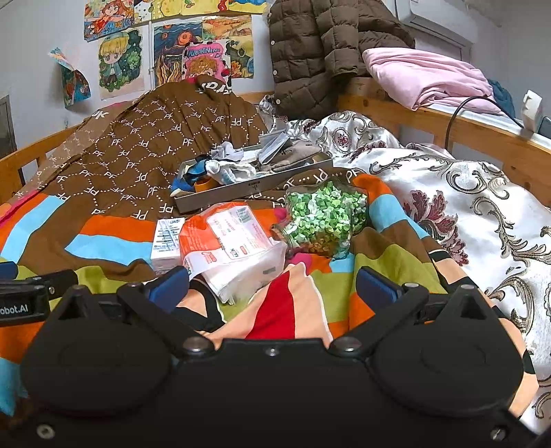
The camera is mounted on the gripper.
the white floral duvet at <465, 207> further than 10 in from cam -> Yes
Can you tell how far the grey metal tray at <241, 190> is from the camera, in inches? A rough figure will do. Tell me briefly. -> Depth: 21 in.
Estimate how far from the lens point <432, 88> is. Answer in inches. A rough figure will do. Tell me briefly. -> About 19 in from the camera.
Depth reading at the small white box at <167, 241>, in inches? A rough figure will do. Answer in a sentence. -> The depth is 16 in.
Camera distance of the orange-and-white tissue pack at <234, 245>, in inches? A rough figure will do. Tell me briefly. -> Roughly 14 in from the viewpoint.
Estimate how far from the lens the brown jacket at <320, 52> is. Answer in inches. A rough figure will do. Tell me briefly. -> Close to 32 in.
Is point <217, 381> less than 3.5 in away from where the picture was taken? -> Yes
